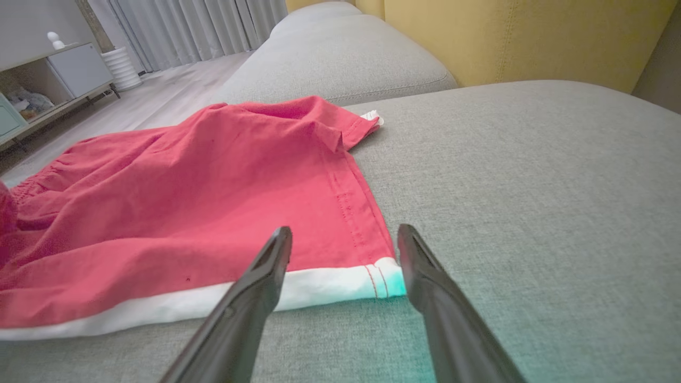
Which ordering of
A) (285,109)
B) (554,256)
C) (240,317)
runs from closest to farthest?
(240,317)
(554,256)
(285,109)

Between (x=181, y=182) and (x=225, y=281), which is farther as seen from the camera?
(x=181, y=182)

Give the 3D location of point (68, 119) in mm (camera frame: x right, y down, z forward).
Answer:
(-2358, -811, 2163)

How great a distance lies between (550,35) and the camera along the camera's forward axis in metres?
0.40

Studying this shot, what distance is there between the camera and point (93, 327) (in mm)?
135

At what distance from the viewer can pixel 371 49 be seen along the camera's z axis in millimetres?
620

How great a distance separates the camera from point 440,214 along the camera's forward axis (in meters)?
0.17

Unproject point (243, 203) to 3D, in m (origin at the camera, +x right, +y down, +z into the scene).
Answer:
(-0.070, -0.007, 0.191)

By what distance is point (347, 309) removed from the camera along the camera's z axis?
0.441 ft

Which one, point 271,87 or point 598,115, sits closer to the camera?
point 598,115

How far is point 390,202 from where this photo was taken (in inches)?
7.25

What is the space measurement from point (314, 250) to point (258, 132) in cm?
10.1

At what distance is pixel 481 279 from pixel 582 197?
0.10 m

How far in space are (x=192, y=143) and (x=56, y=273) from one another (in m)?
0.11

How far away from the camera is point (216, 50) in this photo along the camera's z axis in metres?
3.09

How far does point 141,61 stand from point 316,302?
13.954 feet

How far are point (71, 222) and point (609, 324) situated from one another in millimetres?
298

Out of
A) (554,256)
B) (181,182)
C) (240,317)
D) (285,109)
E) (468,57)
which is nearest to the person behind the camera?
(240,317)

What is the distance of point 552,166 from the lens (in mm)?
192

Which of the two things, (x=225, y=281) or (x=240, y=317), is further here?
(x=225, y=281)

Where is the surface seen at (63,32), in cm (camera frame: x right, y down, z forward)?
(-247.9, -161.9, 216.9)

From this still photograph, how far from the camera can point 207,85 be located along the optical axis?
2.16 metres

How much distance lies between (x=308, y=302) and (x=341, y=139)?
132 millimetres
